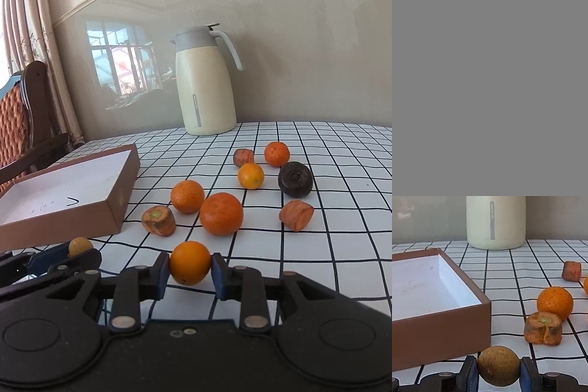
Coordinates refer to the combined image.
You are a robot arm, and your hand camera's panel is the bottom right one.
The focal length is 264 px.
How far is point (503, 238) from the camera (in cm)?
53.9
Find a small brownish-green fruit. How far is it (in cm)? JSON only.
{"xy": [499, 365], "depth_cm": 13.9}
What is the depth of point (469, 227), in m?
0.560
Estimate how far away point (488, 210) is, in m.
0.514
